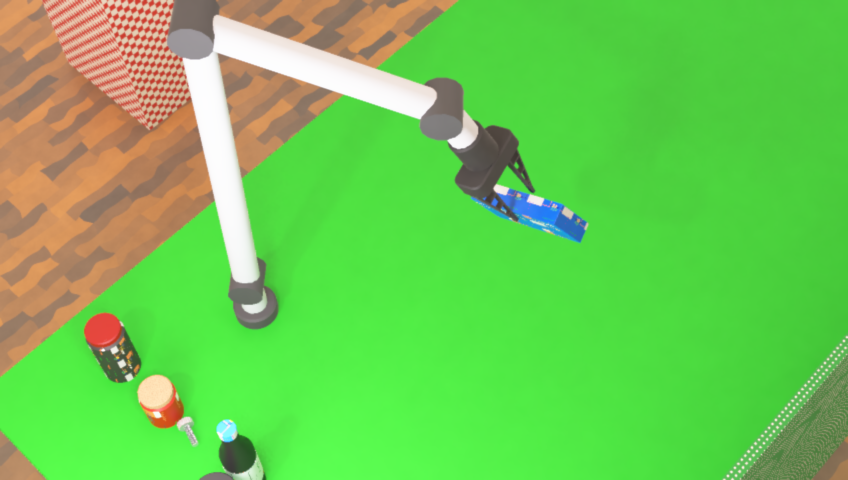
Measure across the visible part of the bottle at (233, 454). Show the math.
Real size ~ 5.8 cm
Opposite edges: (220, 460), (253, 446)
Apparent size = sqrt((253 - 220)**2 + (460 - 446)**2) = 36 px
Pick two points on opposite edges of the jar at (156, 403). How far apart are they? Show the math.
Real size ~ 6.3 cm
Opposite edges: (144, 410), (177, 393)
Apparent size = sqrt((177 - 144)**2 + (410 - 393)**2) = 37 px
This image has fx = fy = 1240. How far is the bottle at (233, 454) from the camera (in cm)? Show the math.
Depth = focal length * real size / apparent size = 1240 * 5.8 / 36 = 199.8 cm
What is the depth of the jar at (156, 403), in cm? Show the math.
Depth = focal length * real size / apparent size = 1240 * 6.3 / 37 = 211.1 cm
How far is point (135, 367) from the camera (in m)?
2.285
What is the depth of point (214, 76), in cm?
176.4
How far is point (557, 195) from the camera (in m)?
2.483
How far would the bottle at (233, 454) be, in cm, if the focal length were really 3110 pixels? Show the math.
Depth = focal length * real size / apparent size = 3110 * 5.8 / 36 = 501.1 cm
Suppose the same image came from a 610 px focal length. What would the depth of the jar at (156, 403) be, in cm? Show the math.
Depth = focal length * real size / apparent size = 610 * 6.3 / 37 = 103.9 cm
